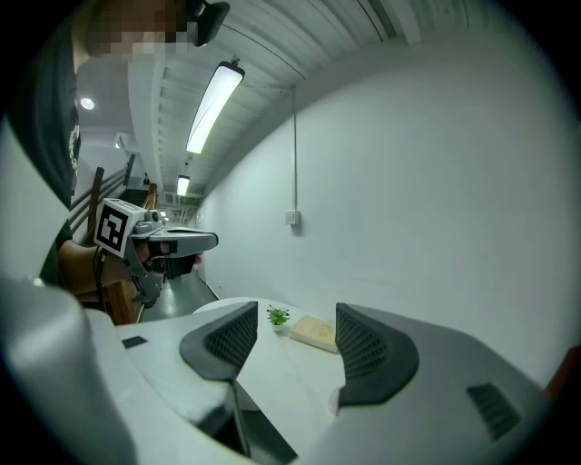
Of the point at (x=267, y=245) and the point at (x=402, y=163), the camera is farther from the point at (x=267, y=245).
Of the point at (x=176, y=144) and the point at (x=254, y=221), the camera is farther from the point at (x=176, y=144).
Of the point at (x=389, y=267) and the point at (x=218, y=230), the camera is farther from the point at (x=218, y=230).
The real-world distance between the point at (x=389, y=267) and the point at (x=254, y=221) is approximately 106 cm.
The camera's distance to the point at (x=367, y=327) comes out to 7 cm.
